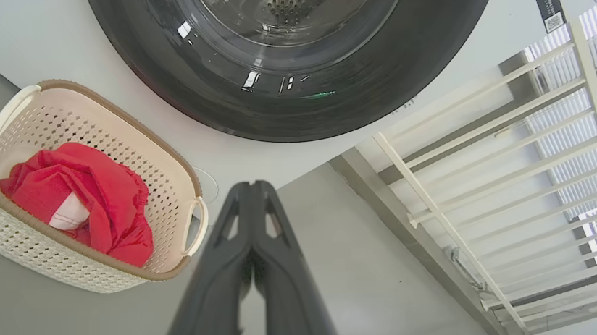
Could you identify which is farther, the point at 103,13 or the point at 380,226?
the point at 380,226

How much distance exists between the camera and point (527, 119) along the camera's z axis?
5.867 feet

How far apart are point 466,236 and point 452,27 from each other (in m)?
2.122

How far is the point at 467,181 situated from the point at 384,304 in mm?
982

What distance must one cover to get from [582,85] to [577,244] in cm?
111.7

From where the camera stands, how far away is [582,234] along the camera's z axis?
87.42 inches

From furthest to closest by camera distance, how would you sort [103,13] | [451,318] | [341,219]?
[451,318], [341,219], [103,13]

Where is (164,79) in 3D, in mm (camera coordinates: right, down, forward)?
(-190, -125, 484)

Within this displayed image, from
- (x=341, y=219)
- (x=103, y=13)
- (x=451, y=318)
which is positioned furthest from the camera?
(x=451, y=318)

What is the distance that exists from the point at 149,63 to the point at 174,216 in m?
0.261

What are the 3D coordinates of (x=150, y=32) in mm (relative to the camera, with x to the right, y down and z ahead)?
(-197, -180, 449)

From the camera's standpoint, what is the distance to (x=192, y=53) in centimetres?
48.2

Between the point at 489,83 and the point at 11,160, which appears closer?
the point at 11,160

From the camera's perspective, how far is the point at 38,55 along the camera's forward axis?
1.622 ft

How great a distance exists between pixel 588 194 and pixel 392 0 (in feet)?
6.962

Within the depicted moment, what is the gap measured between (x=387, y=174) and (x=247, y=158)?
5.305ft

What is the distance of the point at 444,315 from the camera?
2031 mm

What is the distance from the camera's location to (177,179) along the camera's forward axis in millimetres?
612

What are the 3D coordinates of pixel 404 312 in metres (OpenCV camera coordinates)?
(0.449, 0.620, 1.574)

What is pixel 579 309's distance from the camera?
263.6 centimetres

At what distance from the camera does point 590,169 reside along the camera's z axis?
1889mm

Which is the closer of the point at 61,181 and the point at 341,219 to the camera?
the point at 61,181

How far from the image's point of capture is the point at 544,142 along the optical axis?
6.067 ft
